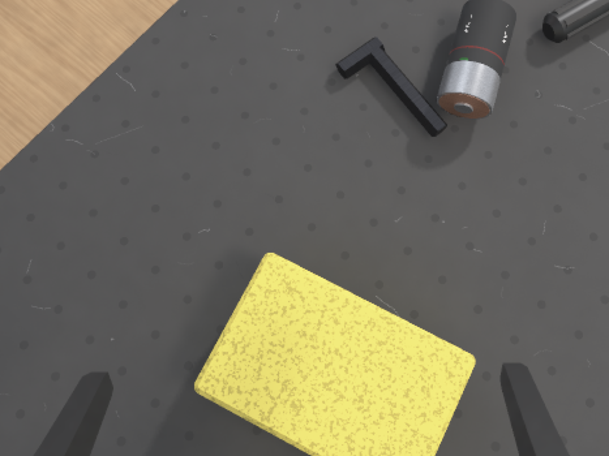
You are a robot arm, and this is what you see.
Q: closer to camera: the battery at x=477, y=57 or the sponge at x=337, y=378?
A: The sponge.
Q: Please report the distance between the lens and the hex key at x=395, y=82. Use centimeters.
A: 26.4 centimetres.
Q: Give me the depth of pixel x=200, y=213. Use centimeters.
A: 26.7 centimetres.
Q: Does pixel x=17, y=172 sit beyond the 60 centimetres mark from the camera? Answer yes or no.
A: No.
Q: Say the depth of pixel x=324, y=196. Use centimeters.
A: 26.4 centimetres.
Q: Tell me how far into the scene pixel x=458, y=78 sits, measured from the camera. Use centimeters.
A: 24.5 centimetres.
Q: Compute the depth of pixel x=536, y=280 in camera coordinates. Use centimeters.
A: 25.0 centimetres.
